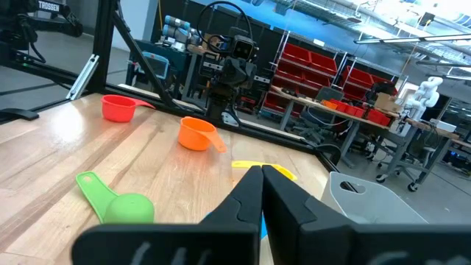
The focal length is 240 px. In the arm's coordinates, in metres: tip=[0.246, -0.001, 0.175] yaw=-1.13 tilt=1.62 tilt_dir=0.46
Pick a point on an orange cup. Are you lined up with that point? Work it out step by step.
Orange cup: pixel (199, 135)
Where the gripper would land if lowered straight down: below the image
Error right in the image ≈ -0.058 m
Error up in the image ≈ 0.397 m
Image right, in the arm's axes = (cos(yaw), sin(yaw)) = (cos(-1.13), sin(-1.13)) = (0.427, -0.904)
Image up, in the arm's axes = (-sin(yaw), cos(yaw)) = (0.904, 0.427)
Move = error right × image right + error up × image up = -0.058 × (0.427, -0.904) + 0.397 × (0.904, 0.427) = (0.334, 0.222) m
Target = tip + move = (0.246, -0.001) + (0.334, 0.222) = (0.580, 0.221) m
Distance to move = √(0.334² + 0.222²) = 0.401 m
Lined up (within 0.02 m)? 0.401 ≥ 0.02, so no
